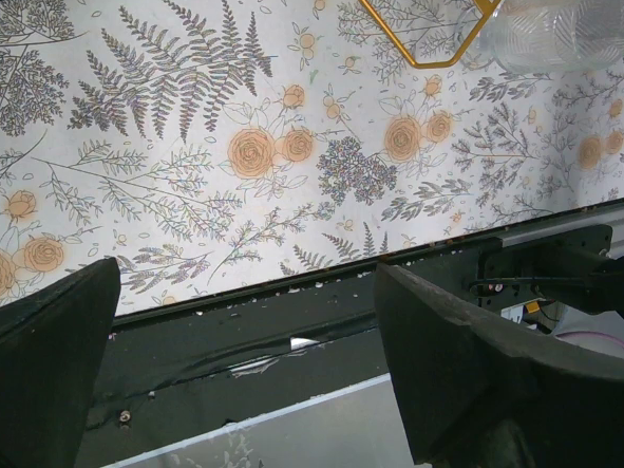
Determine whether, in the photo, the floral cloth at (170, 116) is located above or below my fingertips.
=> The floral cloth at (170, 116) appears above the fingertips in the photo.
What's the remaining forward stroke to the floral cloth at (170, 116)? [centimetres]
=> The floral cloth lies ahead of the gripper tips, along the gripper axis, by 19.3 cm.
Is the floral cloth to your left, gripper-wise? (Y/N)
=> Y
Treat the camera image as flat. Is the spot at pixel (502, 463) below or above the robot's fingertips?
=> The spot at pixel (502, 463) appears below the robot's fingertips in the camera image.
